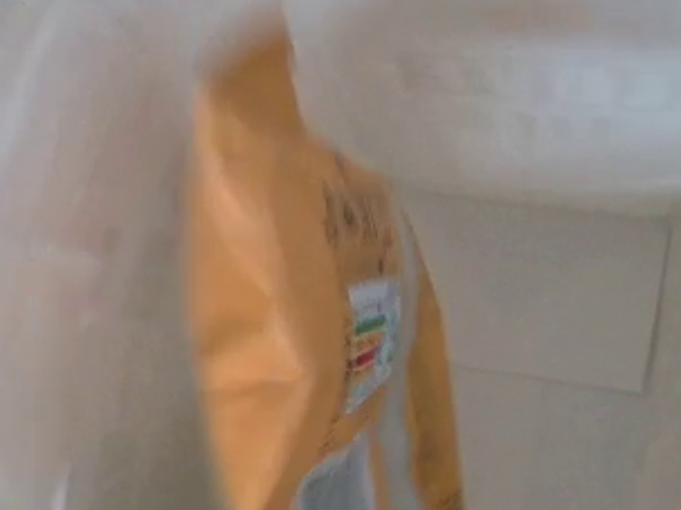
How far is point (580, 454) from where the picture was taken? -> Around 35.0 cm.
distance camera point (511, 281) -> Around 36.4 cm.
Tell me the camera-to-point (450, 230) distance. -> Around 37.1 cm.
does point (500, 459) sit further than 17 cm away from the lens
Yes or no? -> Yes.
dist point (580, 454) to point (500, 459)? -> Around 3.0 cm.
